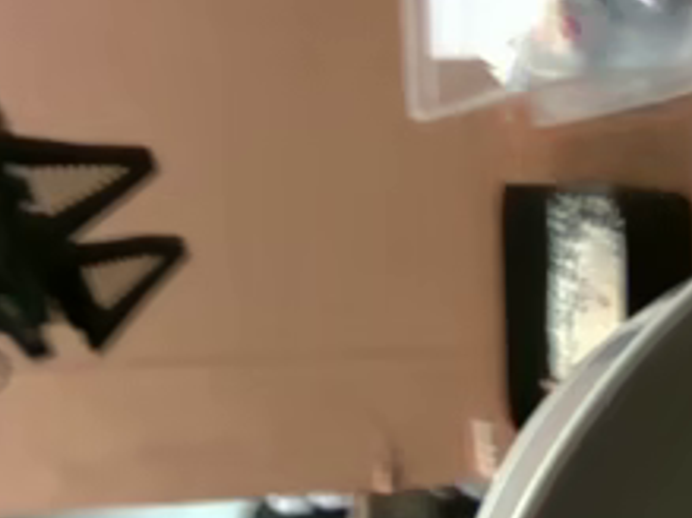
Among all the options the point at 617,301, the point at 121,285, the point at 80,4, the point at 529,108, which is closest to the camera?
the point at 121,285

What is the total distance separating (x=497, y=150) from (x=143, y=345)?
1.362 ft

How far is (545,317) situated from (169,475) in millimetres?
476

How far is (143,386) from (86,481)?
0.112 m

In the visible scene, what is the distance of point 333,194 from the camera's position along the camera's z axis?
1.094 meters

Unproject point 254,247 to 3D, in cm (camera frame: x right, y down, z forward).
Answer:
(-9.2, -1.0, 108.8)

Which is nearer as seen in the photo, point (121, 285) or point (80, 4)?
point (121, 285)

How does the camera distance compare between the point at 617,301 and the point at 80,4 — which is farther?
the point at 80,4

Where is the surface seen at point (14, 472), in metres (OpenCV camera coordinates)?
(-0.331, 0.216, 1.052)

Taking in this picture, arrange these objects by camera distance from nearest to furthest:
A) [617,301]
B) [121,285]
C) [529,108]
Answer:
[121,285] < [617,301] < [529,108]

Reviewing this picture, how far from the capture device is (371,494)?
1.083 meters

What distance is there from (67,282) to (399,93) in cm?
59.3

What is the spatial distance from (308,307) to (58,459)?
0.296 metres

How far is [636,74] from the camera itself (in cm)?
54.6

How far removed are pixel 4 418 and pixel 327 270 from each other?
0.358 metres

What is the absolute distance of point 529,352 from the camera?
2.576 feet

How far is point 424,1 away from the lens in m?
0.757

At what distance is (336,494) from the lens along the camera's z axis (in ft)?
3.544

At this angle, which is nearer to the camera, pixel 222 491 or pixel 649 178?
pixel 649 178

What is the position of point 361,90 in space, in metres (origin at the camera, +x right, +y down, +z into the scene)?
(0.020, -0.174, 1.092)

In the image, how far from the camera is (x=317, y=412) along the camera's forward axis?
42.82 inches

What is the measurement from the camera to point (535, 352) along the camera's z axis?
78.5 centimetres

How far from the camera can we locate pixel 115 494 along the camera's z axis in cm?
106.0
